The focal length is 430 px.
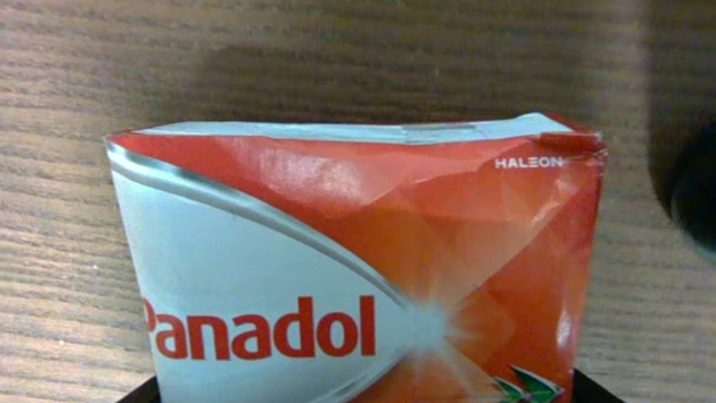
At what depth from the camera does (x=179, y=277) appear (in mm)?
62

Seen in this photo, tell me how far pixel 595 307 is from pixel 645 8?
0.07 metres

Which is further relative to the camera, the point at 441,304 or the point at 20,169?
the point at 20,169

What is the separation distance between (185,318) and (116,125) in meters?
0.06

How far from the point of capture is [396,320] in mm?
62

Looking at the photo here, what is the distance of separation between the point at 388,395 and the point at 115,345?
0.08 meters

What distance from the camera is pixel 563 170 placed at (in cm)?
6.1

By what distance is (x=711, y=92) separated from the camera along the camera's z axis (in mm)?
90

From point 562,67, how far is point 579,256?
4.7cm

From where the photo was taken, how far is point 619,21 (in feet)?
0.29

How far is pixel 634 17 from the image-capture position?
8.8cm

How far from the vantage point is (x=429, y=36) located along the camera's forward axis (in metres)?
0.09

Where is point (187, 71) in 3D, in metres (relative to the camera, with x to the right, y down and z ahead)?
(-0.037, -0.028, 0.094)

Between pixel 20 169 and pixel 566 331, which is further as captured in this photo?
pixel 20 169

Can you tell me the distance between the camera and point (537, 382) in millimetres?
65

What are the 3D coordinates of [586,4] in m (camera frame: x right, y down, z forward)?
(0.047, -0.040, 0.088)

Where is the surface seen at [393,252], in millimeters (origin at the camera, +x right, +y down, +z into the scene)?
(5, 7, 61)

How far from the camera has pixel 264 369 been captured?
6.3 cm

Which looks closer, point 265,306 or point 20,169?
point 265,306

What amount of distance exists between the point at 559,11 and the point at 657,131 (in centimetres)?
3.3

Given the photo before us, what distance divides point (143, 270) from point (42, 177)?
0.06 m
